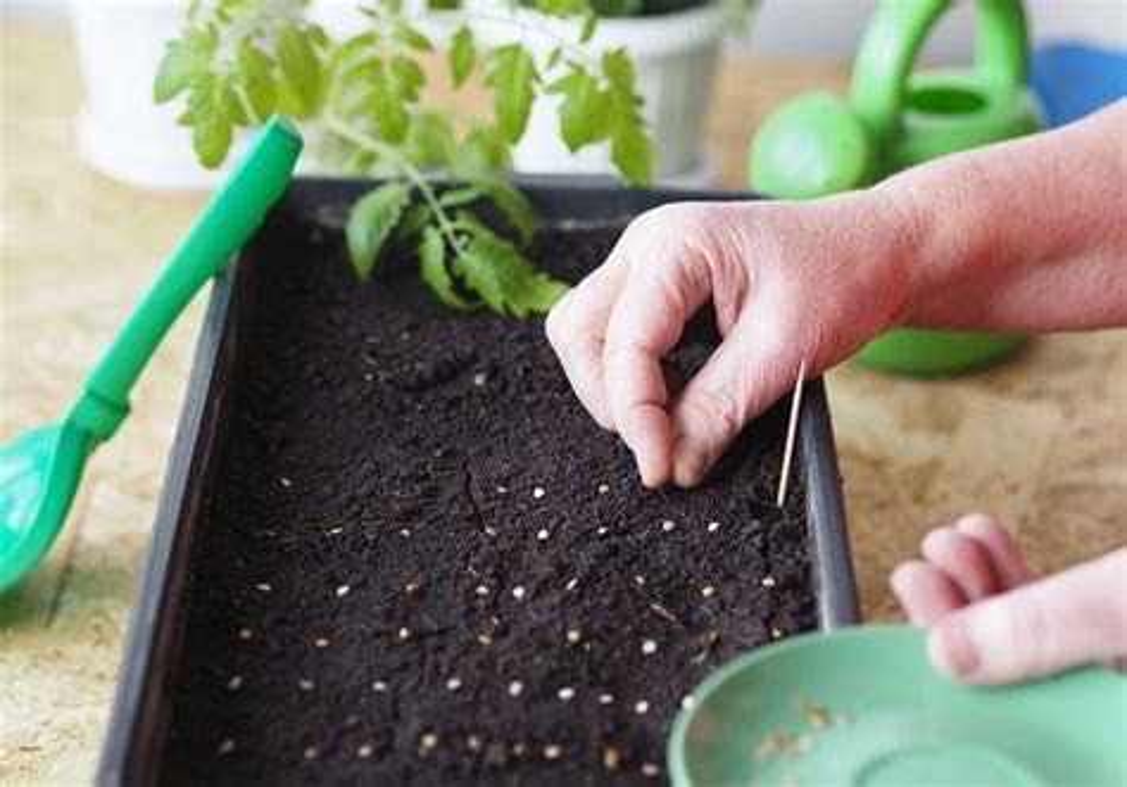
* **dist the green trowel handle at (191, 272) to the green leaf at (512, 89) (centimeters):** 14.2
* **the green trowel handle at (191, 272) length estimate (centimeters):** 13.3
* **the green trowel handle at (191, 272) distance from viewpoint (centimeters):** 98.5
